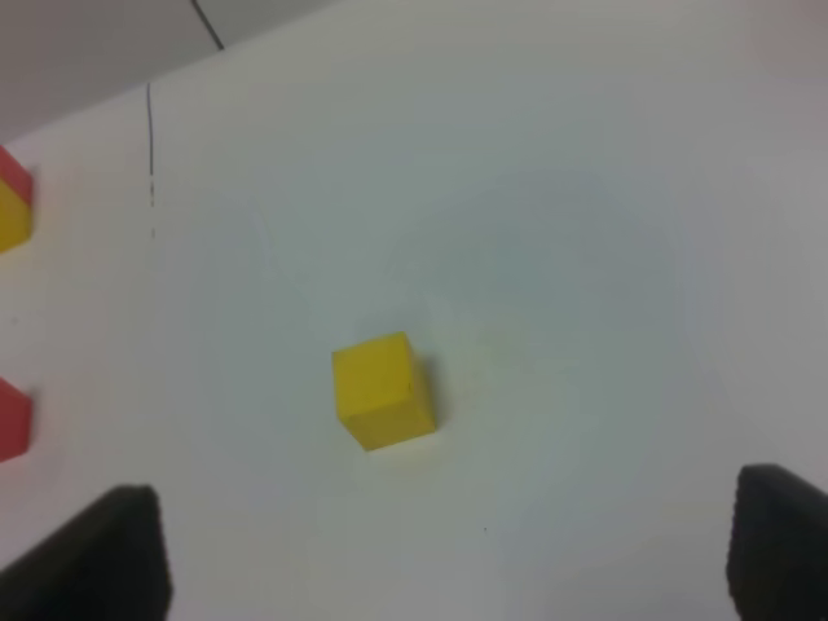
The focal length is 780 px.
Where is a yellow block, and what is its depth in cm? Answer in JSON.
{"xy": [383, 406], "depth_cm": 38.5}
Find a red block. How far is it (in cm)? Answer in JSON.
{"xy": [21, 180], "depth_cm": 63.4}
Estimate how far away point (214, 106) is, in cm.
66.1
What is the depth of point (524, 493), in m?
0.389
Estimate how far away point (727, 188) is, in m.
0.471
